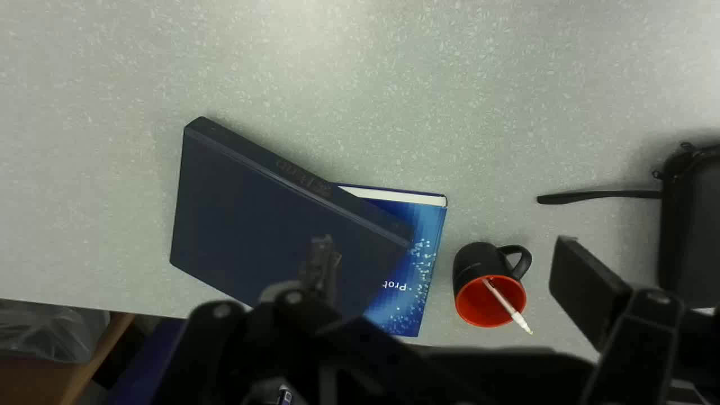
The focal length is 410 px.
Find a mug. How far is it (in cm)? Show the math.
Position in the image: (481, 262)
Opposite edges: (487, 327), (494, 246)
Span in pixels = sqrt((494 - 487)^2 + (327 - 246)^2) = 81 px
Actual span: about 10.9 cm
Depth = focal length * actual span / span in pixels = 410 * 10.9 / 81 = 55.2 cm
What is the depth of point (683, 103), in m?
0.477
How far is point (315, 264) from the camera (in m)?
0.137
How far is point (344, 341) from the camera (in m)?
0.090
